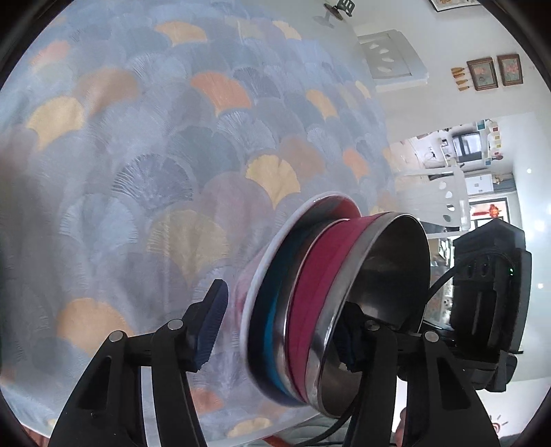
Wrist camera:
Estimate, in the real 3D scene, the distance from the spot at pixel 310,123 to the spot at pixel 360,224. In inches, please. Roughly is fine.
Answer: ~7 in
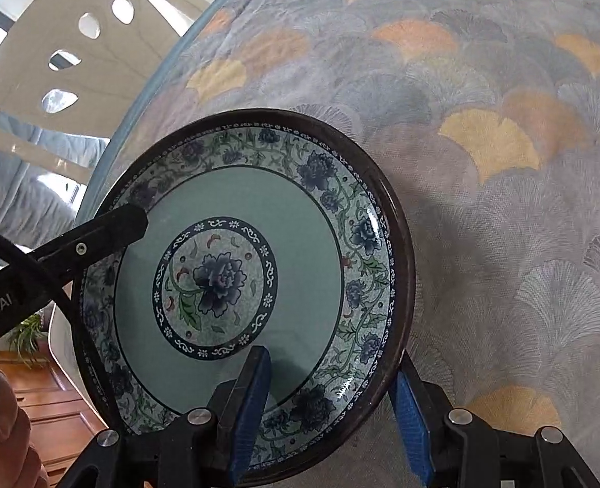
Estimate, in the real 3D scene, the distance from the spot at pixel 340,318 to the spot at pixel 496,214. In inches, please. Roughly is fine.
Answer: ~4 in
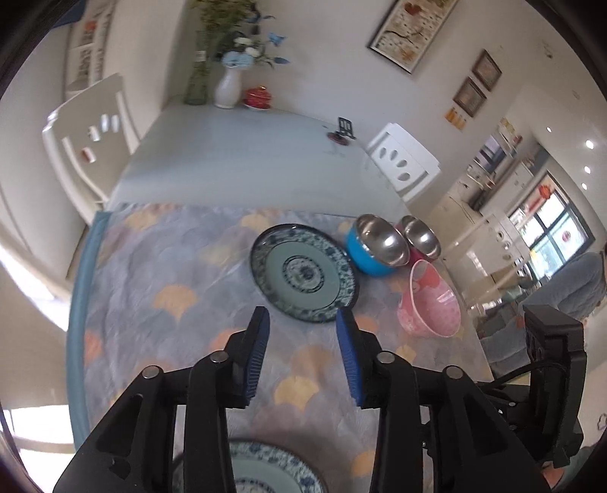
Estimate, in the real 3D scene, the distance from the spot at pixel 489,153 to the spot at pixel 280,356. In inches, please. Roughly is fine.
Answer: ~191 in
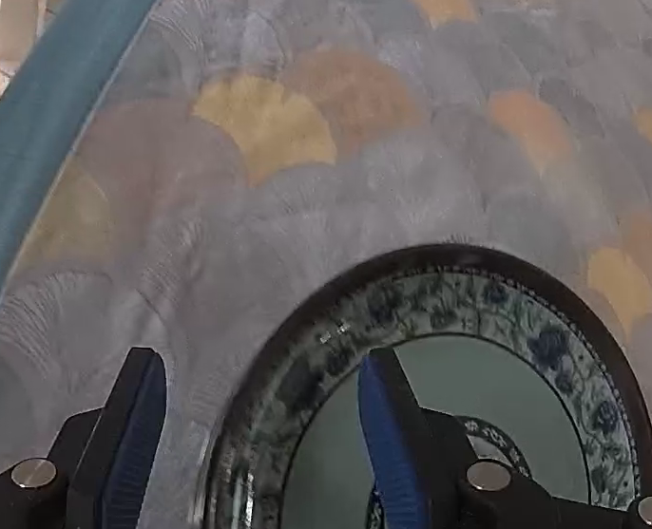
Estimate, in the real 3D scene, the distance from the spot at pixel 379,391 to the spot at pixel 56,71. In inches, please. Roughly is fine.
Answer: ~6 in
